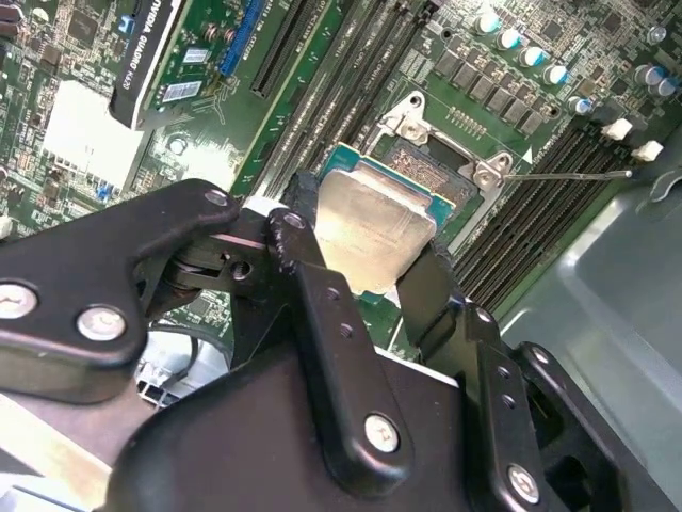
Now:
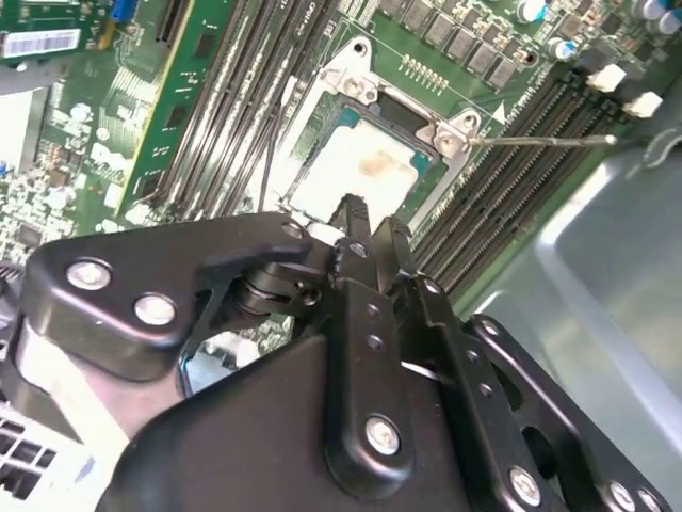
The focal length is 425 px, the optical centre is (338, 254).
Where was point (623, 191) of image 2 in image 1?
[634, 221]
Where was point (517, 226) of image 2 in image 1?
[542, 251]
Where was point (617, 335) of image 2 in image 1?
[635, 338]
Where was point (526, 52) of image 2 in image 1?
[551, 107]
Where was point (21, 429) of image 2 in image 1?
hidden
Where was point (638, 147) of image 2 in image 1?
[645, 186]
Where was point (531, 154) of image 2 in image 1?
[555, 188]
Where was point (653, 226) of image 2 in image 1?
[661, 249]
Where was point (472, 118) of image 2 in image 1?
[505, 159]
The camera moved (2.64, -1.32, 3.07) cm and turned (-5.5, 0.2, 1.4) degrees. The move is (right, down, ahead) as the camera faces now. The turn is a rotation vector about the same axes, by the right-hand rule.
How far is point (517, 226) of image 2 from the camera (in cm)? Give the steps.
Match in image 1: (542, 251)
Lens distortion: small
With the camera's turn undone = (542, 251) rotated by (5.5, -0.2, -1.4) degrees = (541, 205)
Disparity in x = 541 - 517 = 24 px
Pixels from centre = 541 - 338 = 203 px
Depth = (focal length * move right - pixels from centre * move ahead) / disparity = (425 * 2.64 - 203 * 3.07) / 24 = (1122 - 623.21) / 24 = 498.79 / 24 = 20.8 cm
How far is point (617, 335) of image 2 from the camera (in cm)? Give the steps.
Match in image 1: (635, 338)
Lens distortion: small
With the camera's turn undone = (635, 338) rotated by (5.5, -0.2, -1.4) degrees = (630, 289)
Disparity in y = 289 - 335 = -46 px
Pixels from centre = 289 - 254 = 35 px
Depth = (focal length * move down - pixels from centre * move ahead) / disparity = (425 * (-1.32) - 35 * 3.07) / (-46) = (-561 - 107.45) / (-46) = -668.45 / (-46) = 14.5 cm
